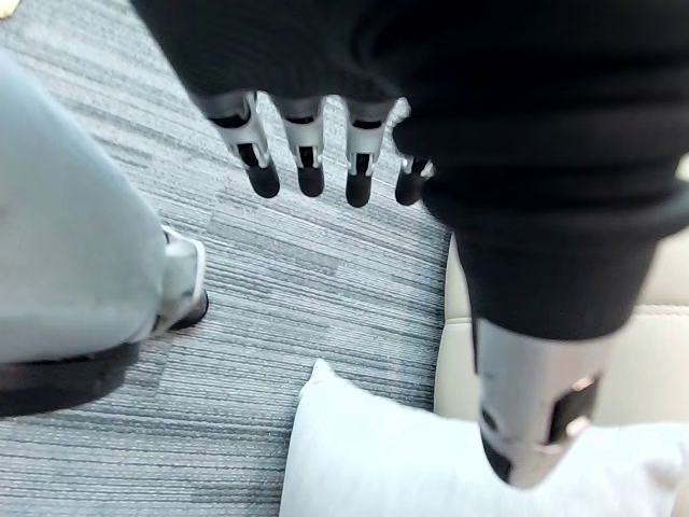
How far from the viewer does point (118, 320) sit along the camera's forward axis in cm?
14.5

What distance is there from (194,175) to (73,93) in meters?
0.16

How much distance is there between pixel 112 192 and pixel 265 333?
350 mm

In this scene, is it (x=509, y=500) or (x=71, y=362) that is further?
(x=509, y=500)

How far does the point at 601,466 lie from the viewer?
21.2 centimetres

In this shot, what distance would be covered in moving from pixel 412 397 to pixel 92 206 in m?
0.52

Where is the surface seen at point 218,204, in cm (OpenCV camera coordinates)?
(-18.8, -8.9, 45.1)

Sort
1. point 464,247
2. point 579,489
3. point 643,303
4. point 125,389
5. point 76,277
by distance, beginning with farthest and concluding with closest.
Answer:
point 125,389 → point 643,303 → point 579,489 → point 76,277 → point 464,247

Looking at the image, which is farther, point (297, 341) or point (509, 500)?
point (297, 341)

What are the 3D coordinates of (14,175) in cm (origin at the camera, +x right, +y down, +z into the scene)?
(-8.4, -2.3, 8.0)

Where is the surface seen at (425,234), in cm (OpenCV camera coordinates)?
(13.3, -6.2, 59.5)

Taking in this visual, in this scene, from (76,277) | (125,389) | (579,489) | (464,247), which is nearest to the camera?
(464,247)

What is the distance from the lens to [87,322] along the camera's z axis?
0.13m

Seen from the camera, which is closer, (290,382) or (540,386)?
(540,386)

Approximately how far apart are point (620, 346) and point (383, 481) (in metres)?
0.23

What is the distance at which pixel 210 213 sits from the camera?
444 millimetres

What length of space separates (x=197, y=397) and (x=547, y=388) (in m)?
0.44

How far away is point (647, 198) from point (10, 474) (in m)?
0.53

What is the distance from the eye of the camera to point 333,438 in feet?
1.07

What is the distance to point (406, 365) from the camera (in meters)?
0.53

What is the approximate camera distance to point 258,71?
64 millimetres

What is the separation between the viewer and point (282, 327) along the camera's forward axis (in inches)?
18.09

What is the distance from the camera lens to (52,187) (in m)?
0.09
